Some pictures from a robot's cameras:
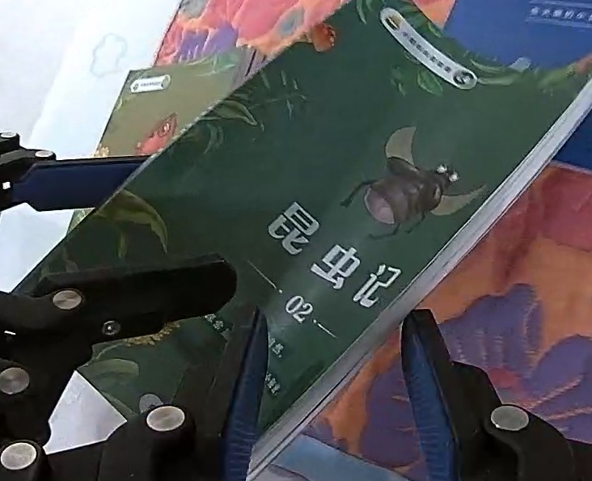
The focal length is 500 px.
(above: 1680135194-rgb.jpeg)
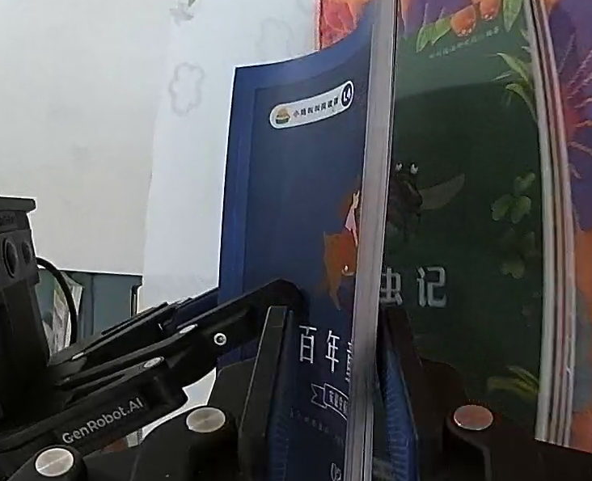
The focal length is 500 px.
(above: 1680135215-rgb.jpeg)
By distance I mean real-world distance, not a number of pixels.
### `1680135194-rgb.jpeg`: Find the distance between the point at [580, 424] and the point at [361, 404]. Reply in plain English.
0.096 m

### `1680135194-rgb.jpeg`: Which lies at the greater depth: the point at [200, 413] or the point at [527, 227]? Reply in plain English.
The point at [527, 227] is the farther one.

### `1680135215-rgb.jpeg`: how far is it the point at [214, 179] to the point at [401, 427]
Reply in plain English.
It comes to 0.376 m.

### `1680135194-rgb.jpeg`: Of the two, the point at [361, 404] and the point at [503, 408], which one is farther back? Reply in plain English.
The point at [361, 404] is deeper.

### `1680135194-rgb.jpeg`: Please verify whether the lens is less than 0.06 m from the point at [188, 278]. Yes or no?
no

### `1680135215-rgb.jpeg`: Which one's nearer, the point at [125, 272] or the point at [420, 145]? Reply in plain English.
The point at [420, 145] is nearer.

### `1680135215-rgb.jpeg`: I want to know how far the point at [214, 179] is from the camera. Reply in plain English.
Its depth is about 0.440 m.

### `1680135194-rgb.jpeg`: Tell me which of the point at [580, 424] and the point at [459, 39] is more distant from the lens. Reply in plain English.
The point at [459, 39] is further.

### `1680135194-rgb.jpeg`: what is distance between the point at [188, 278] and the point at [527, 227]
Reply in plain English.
Estimated: 0.137 m.

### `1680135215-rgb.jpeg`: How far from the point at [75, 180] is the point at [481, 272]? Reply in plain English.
1.304 m or so.

